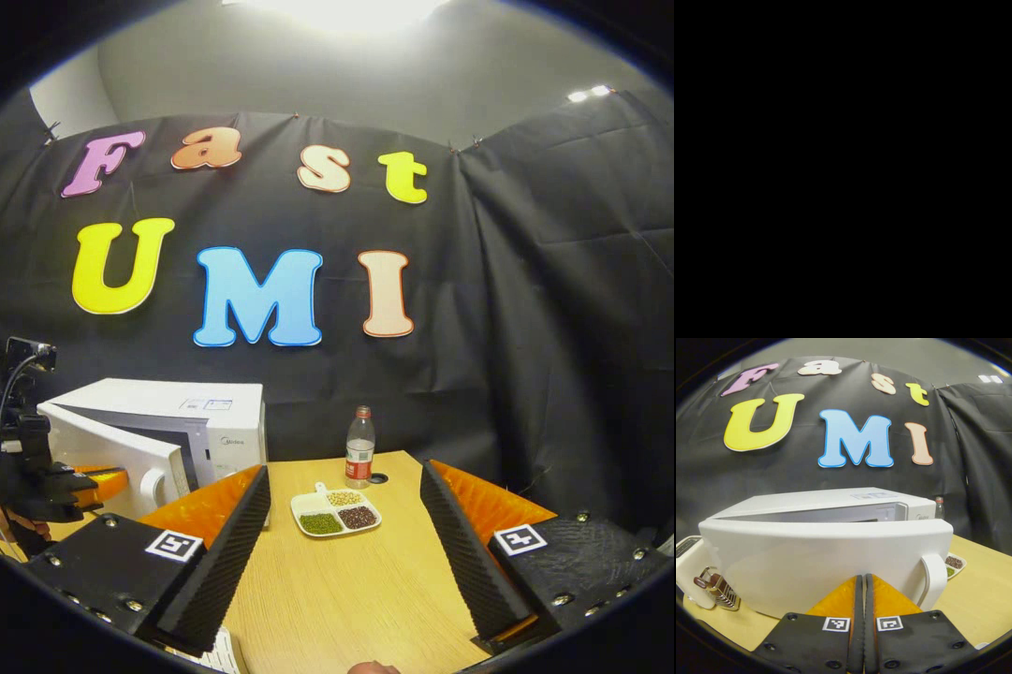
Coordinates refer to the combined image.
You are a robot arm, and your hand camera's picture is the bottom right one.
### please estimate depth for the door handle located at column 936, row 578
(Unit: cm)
~10.7 centimeters

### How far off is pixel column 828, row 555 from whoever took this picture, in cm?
~13.2 centimeters

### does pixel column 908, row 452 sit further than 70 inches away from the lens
No

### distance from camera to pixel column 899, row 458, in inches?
~27.6 inches

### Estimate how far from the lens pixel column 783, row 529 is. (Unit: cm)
~13.4 centimeters

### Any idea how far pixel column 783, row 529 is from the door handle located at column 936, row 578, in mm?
~157 millimeters

